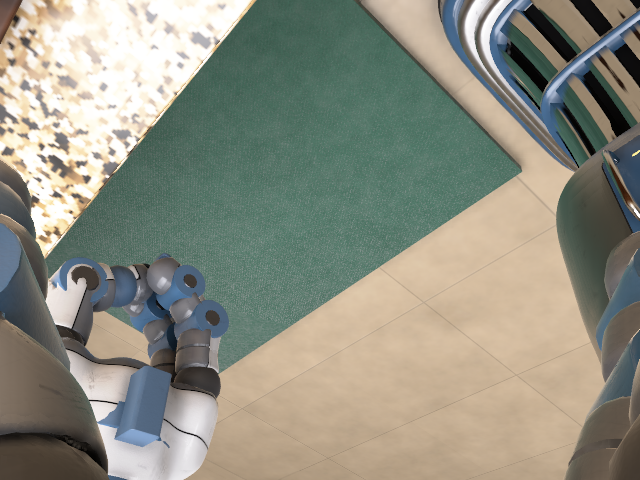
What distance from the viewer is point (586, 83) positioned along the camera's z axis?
0.718 m

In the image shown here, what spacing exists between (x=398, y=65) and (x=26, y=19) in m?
1.004

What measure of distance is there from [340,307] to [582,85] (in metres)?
1.104

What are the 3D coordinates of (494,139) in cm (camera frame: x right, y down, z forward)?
(39.4, -22.7, 126.7)

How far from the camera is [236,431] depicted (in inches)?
88.64

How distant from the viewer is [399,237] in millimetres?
1461

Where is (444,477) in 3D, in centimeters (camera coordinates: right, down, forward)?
(50.8, 97.0, 229.4)

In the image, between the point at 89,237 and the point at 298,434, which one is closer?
the point at 89,237

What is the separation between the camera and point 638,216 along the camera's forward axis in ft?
1.504

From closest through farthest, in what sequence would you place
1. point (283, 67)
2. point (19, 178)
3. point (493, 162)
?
point (19, 178) → point (283, 67) → point (493, 162)

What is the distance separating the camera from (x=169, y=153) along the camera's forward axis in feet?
4.506

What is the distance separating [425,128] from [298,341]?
0.878 metres

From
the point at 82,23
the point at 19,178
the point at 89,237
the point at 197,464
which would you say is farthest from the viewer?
the point at 89,237

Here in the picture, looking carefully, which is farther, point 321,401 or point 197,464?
point 321,401

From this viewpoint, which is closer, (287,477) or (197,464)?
(197,464)

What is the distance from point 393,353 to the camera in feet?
5.957

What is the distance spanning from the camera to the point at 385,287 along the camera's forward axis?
1.625 meters

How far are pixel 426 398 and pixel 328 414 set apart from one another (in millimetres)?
379

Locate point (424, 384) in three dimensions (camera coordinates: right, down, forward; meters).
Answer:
(0.354, 0.490, 1.904)

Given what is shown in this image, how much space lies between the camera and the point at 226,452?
2.374m

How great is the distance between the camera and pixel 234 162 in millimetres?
1368

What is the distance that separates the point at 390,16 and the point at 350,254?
0.629 m

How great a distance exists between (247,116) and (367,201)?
1.176 ft
